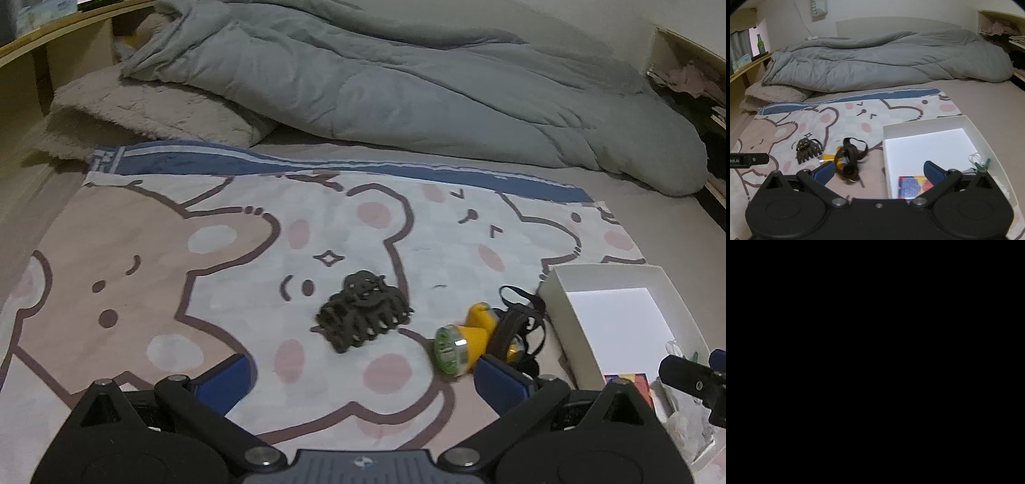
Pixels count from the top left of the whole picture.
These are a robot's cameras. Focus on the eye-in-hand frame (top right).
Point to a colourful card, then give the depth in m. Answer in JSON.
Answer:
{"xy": [914, 185], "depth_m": 0.259}

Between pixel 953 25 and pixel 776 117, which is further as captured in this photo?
pixel 953 25

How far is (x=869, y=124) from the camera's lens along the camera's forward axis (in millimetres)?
449

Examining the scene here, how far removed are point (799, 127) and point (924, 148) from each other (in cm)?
44.9

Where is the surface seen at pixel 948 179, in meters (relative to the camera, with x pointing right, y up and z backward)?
(0.041, -0.031, -0.072)

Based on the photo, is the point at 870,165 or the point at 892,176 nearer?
the point at 892,176

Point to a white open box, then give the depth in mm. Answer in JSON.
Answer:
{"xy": [932, 123], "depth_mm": 378}

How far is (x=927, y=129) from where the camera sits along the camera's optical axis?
38.5 cm

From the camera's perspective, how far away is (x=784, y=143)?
1.348 feet

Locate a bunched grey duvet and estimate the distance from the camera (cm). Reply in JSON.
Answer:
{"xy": [877, 59], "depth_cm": 66.1}

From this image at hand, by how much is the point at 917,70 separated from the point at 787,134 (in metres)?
0.675

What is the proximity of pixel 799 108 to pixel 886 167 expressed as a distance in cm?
50.7

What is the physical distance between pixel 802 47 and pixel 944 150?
988 millimetres

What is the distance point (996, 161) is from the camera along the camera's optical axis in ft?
0.772

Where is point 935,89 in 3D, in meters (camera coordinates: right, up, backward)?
(0.262, 0.184, -0.604)

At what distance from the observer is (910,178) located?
0.899 ft

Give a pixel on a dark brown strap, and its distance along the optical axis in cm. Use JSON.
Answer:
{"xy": [852, 157], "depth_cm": 28.4}

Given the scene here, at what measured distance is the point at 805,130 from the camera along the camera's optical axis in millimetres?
455

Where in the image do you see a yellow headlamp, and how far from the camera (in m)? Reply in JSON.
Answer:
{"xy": [839, 160], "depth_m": 0.293}

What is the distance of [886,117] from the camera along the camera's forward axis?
470 mm

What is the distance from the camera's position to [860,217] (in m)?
0.046

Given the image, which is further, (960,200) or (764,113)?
(764,113)
